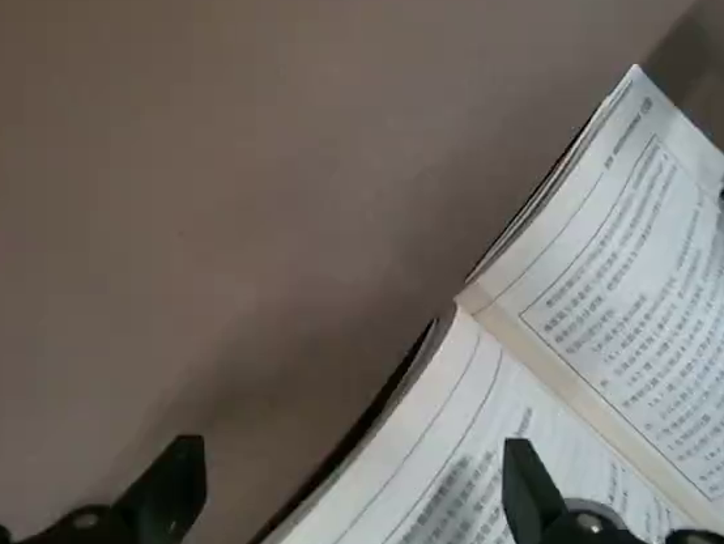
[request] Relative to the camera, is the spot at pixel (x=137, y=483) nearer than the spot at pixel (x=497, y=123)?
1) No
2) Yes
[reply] 2
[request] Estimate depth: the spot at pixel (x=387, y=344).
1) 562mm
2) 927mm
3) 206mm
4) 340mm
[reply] 3
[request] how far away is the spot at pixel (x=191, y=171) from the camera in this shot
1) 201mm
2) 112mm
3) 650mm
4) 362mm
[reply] 1
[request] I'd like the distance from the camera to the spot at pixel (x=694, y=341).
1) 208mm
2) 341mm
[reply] 1
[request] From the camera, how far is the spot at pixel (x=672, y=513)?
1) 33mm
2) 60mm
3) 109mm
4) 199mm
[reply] 4
